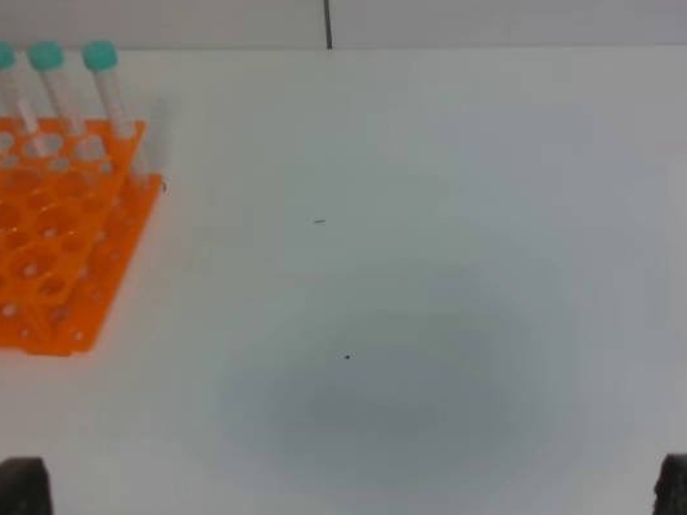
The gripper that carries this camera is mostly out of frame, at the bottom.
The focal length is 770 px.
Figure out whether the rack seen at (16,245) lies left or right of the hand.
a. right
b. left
b.
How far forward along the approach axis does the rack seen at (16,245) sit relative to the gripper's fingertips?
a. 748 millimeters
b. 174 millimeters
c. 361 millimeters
c.
